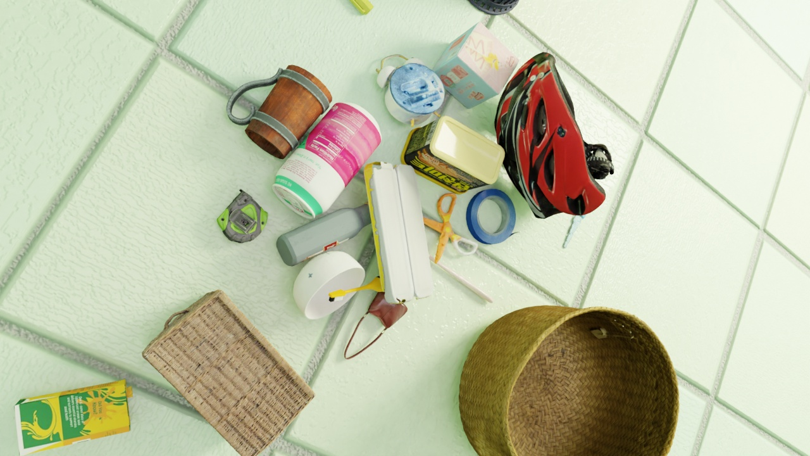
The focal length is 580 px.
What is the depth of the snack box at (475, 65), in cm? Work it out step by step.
Edges: (500, 41), (449, 93)
Physical size ~ 12.0 cm
Apparent size = sqrt((500 - 449)**2 + (93 - 41)**2) = 73 px
Distance from the camera = focal length * physical size / apparent size = 580 * 12.0 / 73 = 95.3 cm
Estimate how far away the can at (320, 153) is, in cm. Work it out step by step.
Edges: (365, 110), (287, 207)
Physical size ~ 17.9 cm
Apparent size = sqrt((365 - 287)**2 + (207 - 110)**2) = 124 px
Distance from the camera = focal length * physical size / apparent size = 580 * 17.9 / 124 = 83.7 cm
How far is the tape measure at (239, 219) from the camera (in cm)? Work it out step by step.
Edges: (258, 203), (228, 239)
Physical size ~ 6.5 cm
Apparent size = sqrt((258 - 228)**2 + (239 - 203)**2) = 47 px
Distance from the camera = focal length * physical size / apparent size = 580 * 6.5 / 47 = 80.2 cm
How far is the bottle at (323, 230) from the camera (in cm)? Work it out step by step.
Edges: (279, 254), (369, 212)
Physical size ~ 14.4 cm
Apparent size = sqrt((369 - 279)**2 + (254 - 212)**2) = 99 px
Distance from the camera = focal length * physical size / apparent size = 580 * 14.4 / 99 = 84.4 cm
